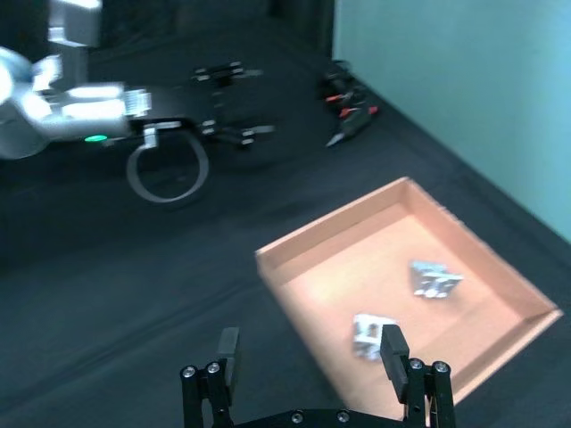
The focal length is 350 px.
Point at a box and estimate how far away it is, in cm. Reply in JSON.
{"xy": [340, 267], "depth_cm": 37.9}
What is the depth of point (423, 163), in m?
0.480
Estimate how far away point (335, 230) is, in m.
0.400
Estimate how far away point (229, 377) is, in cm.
13.5
